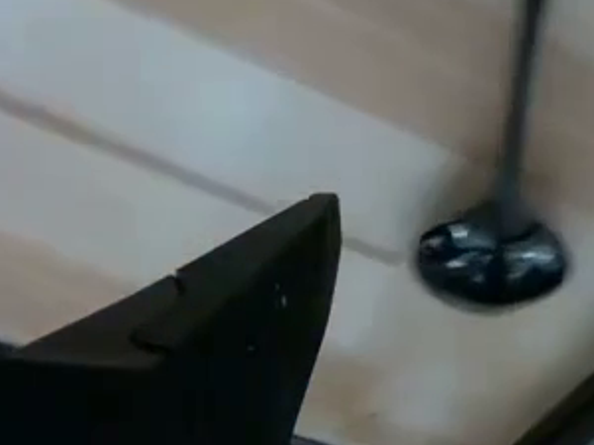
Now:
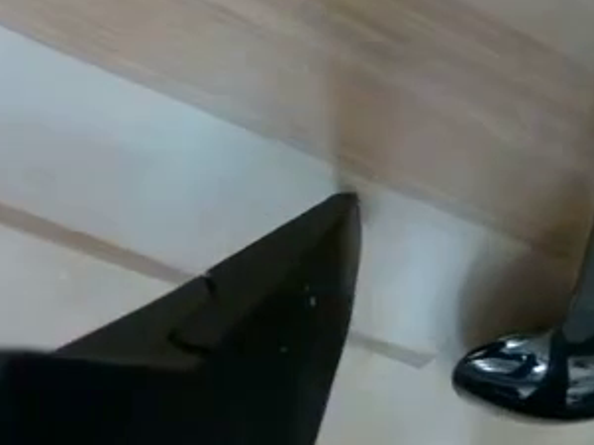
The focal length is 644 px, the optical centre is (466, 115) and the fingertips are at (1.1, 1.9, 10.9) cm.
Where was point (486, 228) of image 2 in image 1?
[430, 141]
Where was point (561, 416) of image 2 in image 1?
[501, 300]
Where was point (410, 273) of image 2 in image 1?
[379, 185]
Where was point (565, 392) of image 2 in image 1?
[505, 278]
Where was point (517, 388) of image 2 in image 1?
[465, 273]
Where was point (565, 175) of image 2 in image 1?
[484, 99]
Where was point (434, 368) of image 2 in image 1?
[403, 263]
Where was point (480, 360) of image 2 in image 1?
[435, 251]
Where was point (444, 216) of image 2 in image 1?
[398, 132]
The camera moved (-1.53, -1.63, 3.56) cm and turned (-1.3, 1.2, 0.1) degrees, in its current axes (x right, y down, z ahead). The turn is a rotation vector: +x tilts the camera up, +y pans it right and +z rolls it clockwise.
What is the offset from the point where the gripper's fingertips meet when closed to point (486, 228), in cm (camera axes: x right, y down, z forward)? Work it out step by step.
In image 1: (430, 141)
Lens distortion: small
Without the rotation = (430, 141) rotated by (1.3, -1.2, -0.1) degrees = (417, 126)
Shift in y = 126 - 228 = -102 px
Pixels from centre = 126 - 115 = 11 px
Depth = (focal length * move down - pixels from centre * move ahead) / shift = (644 * (-1.63) - 11 * 3.56) / (-102) = (-1049.72 - 39.16) / (-102) = -1088.88 / (-102) = 10.7 cm
Right of the camera = (x - centre x) * depth / focal length = (486 - 466) * 10.7 / 644 = 0.3 cm
Down from the camera = (y - centre y) * depth / focal length = (228 - 115) * 10.7 / 644 = 1.9 cm
Offset = (right, down, depth) - fingertips = (0.3, 1.9, 10.7) - (1.1, 1.9, 10.9) = (-0.8, 0.0, -0.2) cm
If I closed now, would that point be between the fingertips? yes
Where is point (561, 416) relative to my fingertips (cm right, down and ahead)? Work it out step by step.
In image 1: (501, 300)
Lens distortion: small
Without the rotation = (501, 300) rotated by (1.3, -1.2, -0.1) degrees = (488, 284)
Shift in y = 284 - 416 = -132 px
Pixels from centre = 284 - 115 = 169 px
Depth = (focal length * move down - pixels from centre * move ahead) / shift = (644 * (-1.63) - 169 * 3.56) / (-132) = (-1049.72 - 601.64) / (-132) = -1651.36 / (-132) = 12.5 cm
Right of the camera = (x - centre x) * depth / focal length = (561 - 466) * 12.5 / 644 = 1.8 cm
Down from the camera = (y - centre y) * depth / focal length = (416 - 115) * 12.5 / 644 = 5.8 cm
Offset = (right, down, depth) - fingertips = (1.8, 5.8, 12.5) - (1.1, 1.9, 10.9) = (0.7, 3.9, 1.6) cm
If I closed now, would that point be between the fingertips? no
